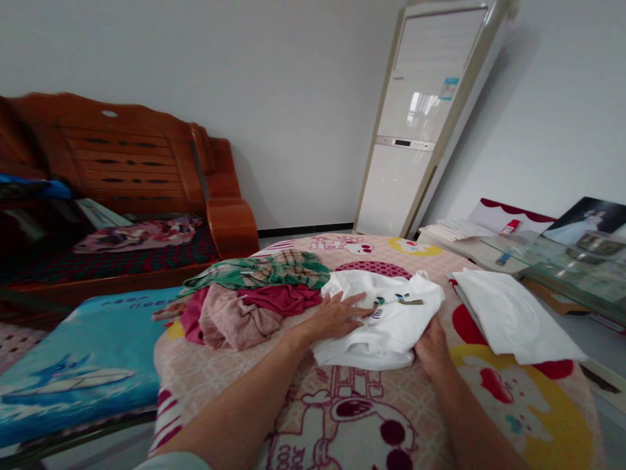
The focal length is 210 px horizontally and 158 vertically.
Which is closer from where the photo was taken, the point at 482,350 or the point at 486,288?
the point at 482,350

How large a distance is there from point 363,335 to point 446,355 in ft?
0.470

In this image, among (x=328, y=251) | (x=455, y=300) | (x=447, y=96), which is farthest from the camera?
(x=447, y=96)

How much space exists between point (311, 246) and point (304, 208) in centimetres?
100.3

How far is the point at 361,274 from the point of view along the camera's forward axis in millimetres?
536

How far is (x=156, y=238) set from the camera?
1.054 m

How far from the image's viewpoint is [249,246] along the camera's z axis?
35.97 inches

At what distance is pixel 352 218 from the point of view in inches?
70.89

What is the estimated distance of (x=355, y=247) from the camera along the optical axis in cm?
74.2

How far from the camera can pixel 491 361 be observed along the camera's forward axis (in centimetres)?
31.6

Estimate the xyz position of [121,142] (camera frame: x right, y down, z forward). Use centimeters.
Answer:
(-77.9, -51.3, 112.6)

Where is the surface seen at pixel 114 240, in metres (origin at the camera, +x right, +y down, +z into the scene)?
(-0.735, 0.031, 1.013)

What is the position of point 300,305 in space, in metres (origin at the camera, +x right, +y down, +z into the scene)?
(-0.023, 0.202, 0.458)

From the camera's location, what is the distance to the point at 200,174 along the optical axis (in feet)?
4.039

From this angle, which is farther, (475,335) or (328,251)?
(328,251)

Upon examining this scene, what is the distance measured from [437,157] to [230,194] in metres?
1.212

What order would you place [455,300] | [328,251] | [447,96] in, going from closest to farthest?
[455,300]
[328,251]
[447,96]

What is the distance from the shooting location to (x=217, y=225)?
0.869 m

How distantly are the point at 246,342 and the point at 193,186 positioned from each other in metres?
1.124

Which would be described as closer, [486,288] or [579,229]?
[486,288]

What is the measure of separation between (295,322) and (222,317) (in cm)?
13.1

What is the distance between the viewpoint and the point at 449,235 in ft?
3.207

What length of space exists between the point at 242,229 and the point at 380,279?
601mm
